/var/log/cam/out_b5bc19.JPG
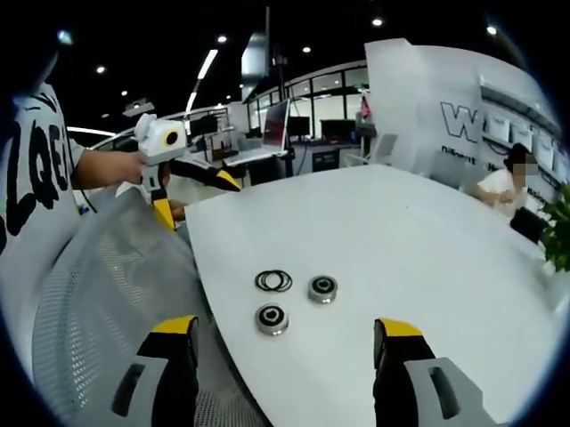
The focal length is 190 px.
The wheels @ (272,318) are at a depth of 0.208m.
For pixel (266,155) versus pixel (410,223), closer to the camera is pixel (410,223).
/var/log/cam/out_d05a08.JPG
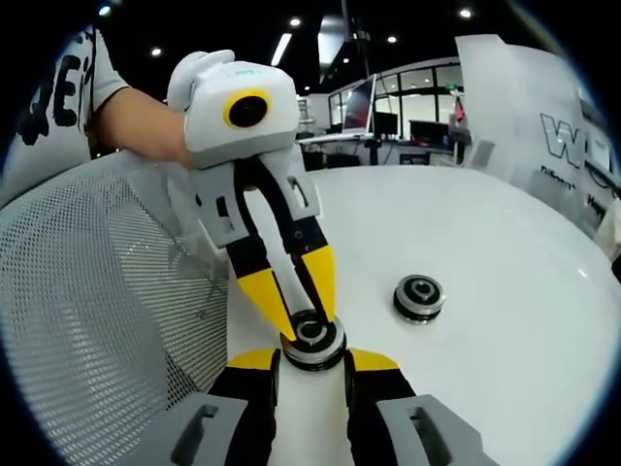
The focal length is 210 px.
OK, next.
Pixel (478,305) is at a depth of 0.140m.
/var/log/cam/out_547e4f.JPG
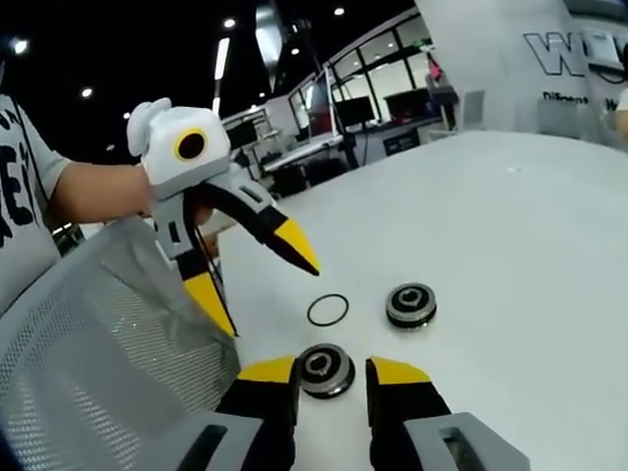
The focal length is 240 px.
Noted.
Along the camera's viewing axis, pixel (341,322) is 0.212m out.
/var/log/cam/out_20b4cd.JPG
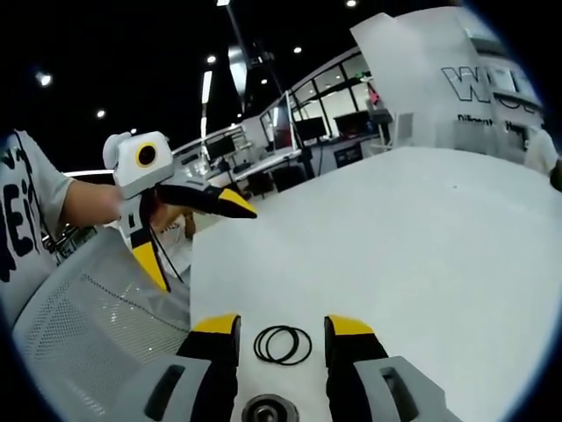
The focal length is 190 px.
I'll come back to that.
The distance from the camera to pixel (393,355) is 0.106m.
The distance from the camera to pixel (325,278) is 0.225m.
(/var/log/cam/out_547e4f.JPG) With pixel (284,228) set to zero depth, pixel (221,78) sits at 2.631m.
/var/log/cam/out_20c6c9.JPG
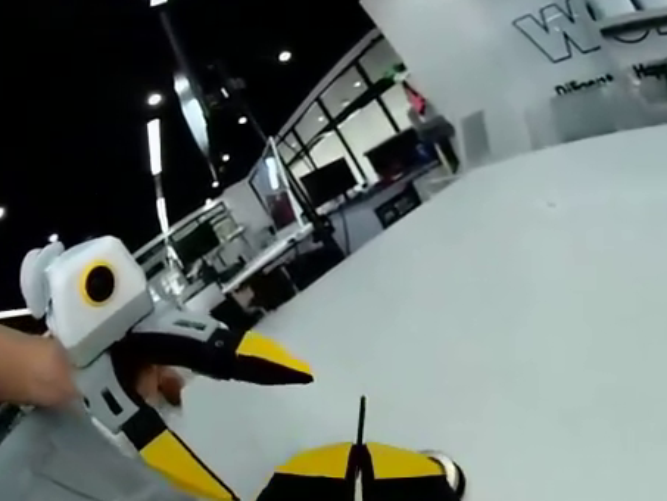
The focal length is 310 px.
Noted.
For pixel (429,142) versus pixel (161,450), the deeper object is pixel (429,142).
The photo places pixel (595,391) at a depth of 0.120m.
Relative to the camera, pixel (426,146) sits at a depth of 2.331m.
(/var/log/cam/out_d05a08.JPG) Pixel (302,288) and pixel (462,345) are 0.148m apart.
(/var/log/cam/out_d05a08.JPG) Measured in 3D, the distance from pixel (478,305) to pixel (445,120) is 3.446m.
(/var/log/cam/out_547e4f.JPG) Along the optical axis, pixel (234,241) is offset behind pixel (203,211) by 0.296m.
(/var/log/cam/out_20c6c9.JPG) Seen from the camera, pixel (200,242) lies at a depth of 3.268m.
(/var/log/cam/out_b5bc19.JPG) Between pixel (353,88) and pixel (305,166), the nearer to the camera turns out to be pixel (305,166).
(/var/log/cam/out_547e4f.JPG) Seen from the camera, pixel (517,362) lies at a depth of 0.105m.
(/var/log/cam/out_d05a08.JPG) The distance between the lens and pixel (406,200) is 0.368m.
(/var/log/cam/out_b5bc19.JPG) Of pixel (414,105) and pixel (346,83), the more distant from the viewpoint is pixel (346,83).
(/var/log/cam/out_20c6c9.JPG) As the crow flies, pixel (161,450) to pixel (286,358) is 0.090m.
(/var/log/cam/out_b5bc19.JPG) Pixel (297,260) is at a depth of 0.334m.
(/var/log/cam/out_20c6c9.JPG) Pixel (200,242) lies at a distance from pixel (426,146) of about 2.502m.
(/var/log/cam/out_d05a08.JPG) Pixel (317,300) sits 0.127m from the camera.
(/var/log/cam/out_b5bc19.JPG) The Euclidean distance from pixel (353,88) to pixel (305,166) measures 2.085m.
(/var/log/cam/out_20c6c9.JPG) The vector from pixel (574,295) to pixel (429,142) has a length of 2.317m.
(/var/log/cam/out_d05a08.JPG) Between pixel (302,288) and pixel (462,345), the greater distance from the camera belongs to pixel (302,288).
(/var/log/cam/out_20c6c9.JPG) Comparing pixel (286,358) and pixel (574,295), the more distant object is pixel (574,295).
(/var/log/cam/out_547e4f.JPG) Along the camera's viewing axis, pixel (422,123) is 1.879m out.
